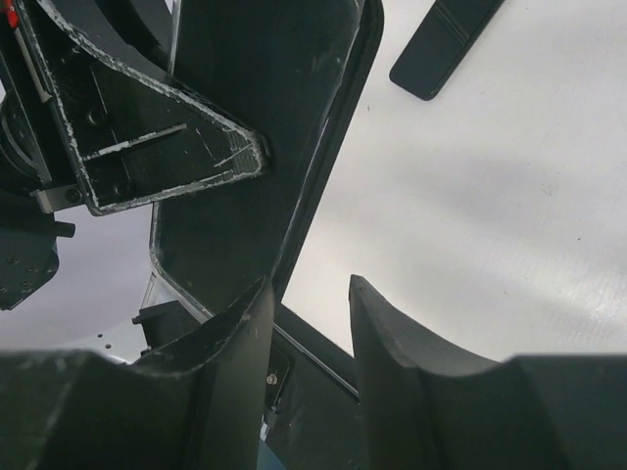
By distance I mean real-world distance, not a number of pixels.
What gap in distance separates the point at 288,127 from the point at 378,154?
1.091 feet

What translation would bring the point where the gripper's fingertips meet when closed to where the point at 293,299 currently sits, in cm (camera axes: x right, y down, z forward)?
(-2.6, 5.9, 34.9)

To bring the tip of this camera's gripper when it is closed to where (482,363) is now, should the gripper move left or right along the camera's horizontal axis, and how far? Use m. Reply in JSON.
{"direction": "right", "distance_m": 0.032}

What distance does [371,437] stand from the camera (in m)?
0.097

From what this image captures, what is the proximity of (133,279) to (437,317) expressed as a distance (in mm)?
616

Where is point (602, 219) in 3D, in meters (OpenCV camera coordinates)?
(0.224, -0.016, 0.295)

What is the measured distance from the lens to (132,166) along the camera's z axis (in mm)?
162

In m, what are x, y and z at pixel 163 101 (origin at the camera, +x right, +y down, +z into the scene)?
(-0.056, -0.052, 0.142)

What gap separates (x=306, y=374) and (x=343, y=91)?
40.4 centimetres

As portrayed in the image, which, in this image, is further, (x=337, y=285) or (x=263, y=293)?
(x=337, y=285)

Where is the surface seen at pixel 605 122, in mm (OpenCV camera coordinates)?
(233, -94, 302)

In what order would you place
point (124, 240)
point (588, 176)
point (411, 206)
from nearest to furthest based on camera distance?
point (588, 176) → point (411, 206) → point (124, 240)

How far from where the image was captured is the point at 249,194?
5.79 inches

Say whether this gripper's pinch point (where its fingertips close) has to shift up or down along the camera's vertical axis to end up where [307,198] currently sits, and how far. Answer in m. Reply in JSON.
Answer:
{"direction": "up", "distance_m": 0.032}

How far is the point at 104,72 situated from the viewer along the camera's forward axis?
153mm

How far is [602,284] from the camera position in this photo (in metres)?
0.289

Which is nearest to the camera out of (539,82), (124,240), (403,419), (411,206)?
(403,419)

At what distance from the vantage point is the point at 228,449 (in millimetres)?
74

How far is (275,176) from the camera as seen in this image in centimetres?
13.7

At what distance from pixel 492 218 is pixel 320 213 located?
209 millimetres

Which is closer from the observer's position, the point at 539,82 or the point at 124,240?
the point at 539,82

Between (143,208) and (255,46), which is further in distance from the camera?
(143,208)

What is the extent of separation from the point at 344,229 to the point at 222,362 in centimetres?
39.4

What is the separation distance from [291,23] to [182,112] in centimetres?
5.0

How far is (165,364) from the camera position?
68 mm

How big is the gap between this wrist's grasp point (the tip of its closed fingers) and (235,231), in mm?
38

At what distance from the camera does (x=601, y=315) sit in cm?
28.7
